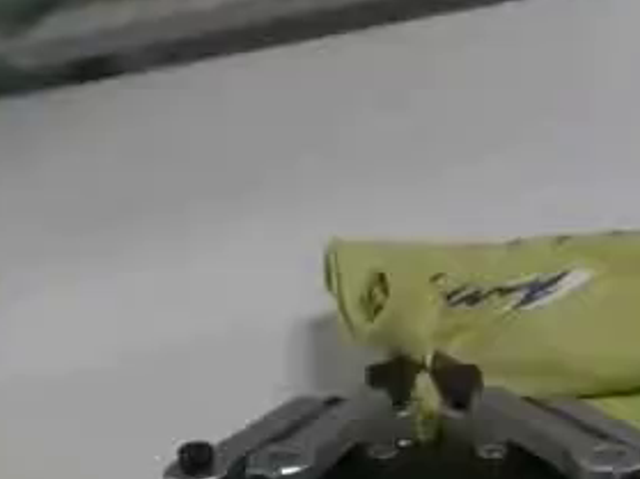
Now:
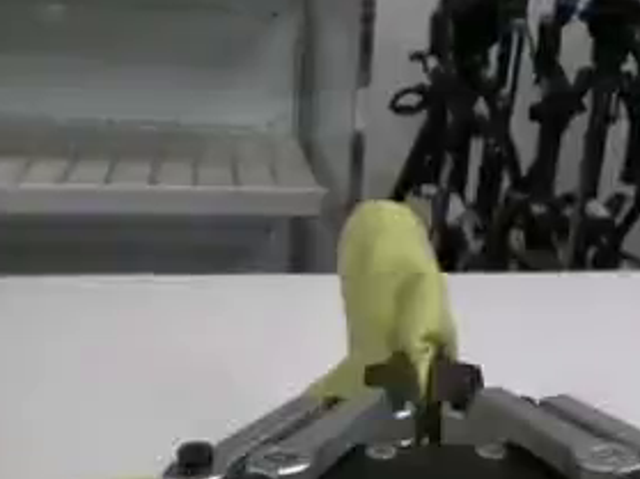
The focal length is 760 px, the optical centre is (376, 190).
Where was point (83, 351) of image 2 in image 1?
[620, 43]
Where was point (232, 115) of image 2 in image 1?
out of view
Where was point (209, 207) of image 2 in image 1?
out of view
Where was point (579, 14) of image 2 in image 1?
out of view
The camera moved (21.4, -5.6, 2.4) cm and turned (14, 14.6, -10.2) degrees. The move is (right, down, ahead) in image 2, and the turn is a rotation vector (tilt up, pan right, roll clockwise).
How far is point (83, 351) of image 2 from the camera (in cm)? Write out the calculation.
Match in image 1: (620, 43)
Lens distortion: small
Corrected for the turn = (620, 43) rotated by (-14, -14.6, 10.2) degrees = (422, 259)
Disparity in x = 422 - 83 = 339 px
Pixels from centre = 422 - 376 = 46 px
Depth = (focal length × move right - pixels from centre × move ahead) / disparity = (760 × 21.4 - 46 × 2.4) / 339 = (16264 - 110.4) / 339 = 16153.6 / 339 = 47.7 cm
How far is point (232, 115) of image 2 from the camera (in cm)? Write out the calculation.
Match in image 1: out of view, so can't triangulate
Depth ≈ 138.3 cm
